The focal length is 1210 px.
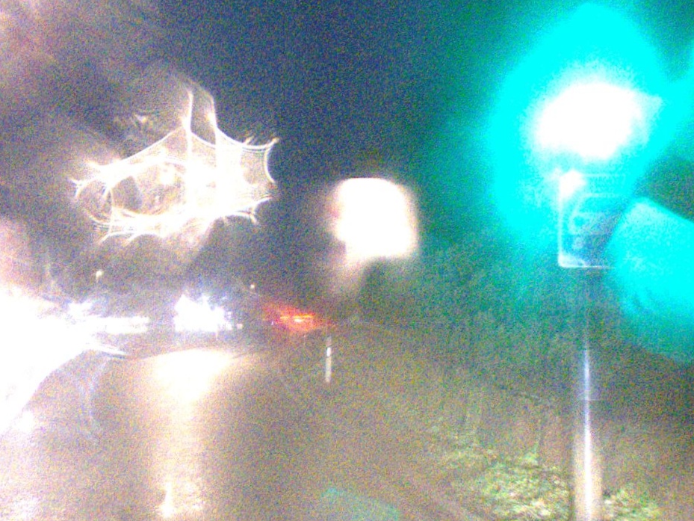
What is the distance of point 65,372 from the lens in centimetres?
3240

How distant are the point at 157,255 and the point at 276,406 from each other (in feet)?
152

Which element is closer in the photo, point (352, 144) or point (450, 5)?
point (450, 5)

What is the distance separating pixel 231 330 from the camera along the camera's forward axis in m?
68.6

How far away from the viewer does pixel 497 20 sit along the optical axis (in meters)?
8.30

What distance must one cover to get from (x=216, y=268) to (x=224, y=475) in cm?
5702

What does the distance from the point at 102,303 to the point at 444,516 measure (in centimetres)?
6059

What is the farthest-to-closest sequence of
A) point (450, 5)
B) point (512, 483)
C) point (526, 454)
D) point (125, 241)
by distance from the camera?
point (125, 241) → point (526, 454) → point (512, 483) → point (450, 5)

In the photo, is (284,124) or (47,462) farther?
(284,124)

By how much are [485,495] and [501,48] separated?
3653mm

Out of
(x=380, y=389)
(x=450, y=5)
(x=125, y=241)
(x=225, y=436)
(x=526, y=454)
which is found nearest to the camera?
(x=450, y=5)

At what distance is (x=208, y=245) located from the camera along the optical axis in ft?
225

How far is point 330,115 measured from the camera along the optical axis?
22.8 meters

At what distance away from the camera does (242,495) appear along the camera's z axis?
1055cm

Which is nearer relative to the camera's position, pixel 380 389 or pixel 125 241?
pixel 380 389

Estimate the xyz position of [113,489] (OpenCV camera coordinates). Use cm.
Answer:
(-213, 201, 1087)

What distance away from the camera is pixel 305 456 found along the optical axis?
14.2 metres

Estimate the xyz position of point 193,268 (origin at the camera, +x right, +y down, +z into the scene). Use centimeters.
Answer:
(-876, 45, 6849)

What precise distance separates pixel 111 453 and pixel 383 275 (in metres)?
9.94

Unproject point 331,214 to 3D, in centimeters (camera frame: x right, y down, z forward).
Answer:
(-30, -82, 2295)

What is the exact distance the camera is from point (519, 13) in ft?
27.0

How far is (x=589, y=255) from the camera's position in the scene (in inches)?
324

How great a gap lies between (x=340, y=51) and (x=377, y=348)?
5354 mm
